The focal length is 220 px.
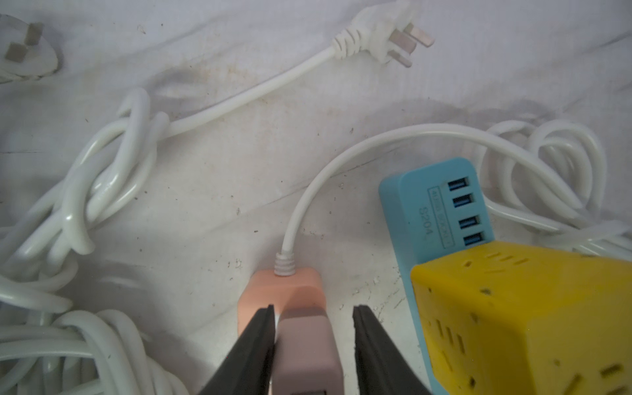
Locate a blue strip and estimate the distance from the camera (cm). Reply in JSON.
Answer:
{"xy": [434, 205], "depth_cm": 13.2}

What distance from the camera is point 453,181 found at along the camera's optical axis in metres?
0.13

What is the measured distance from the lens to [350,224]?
158 millimetres

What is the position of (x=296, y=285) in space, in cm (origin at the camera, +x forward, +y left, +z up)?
(12.5, 0.9, -4.8)

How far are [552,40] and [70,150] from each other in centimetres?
36.4

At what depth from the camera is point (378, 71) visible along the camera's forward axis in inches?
6.47

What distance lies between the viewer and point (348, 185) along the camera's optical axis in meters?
0.16

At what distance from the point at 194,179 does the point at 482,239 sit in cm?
18.8

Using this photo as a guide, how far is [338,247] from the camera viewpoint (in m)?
0.16

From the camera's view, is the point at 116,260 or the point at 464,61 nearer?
the point at 116,260

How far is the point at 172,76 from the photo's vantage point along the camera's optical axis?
155 millimetres

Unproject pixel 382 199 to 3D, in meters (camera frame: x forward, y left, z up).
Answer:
(0.156, -0.049, -0.004)

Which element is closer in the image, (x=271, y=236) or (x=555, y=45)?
(x=271, y=236)

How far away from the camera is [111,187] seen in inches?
4.40

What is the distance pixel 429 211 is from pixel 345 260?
0.206ft

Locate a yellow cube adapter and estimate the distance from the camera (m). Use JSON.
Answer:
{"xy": [513, 314], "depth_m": 0.072}

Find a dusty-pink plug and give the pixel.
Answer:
(307, 346)

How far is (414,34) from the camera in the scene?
0.526 ft

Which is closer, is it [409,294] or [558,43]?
[409,294]

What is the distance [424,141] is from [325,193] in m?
0.08
